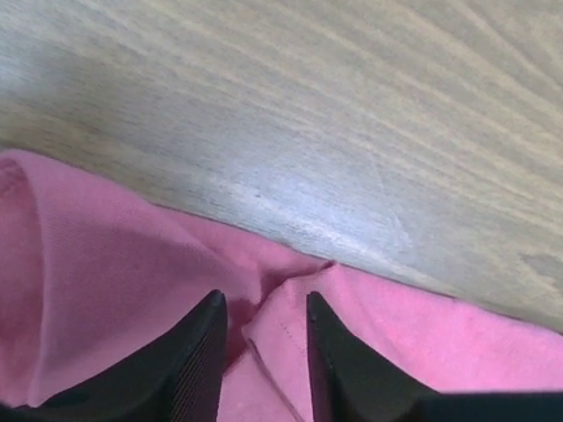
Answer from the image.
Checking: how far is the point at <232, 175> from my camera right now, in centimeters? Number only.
17.5

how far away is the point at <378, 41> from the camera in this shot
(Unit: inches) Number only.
7.5

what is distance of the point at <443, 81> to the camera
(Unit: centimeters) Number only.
20.4

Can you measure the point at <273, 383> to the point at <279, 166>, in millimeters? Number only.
80

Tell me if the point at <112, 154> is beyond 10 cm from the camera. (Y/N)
Y

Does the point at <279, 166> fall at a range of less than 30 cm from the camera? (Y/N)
Y

